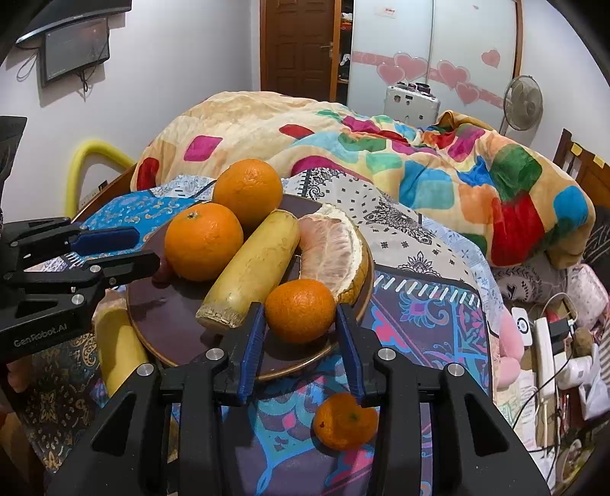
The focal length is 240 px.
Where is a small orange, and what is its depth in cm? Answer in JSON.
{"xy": [299, 309], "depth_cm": 10.9}
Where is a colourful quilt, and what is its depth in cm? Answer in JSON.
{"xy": [486, 164], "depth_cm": 44.2}
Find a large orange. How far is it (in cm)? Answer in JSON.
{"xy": [204, 236], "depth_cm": 14.8}
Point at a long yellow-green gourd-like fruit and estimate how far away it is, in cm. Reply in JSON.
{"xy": [257, 267], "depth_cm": 14.0}
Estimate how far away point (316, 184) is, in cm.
33.5
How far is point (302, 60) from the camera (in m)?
1.842
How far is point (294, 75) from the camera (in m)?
1.986
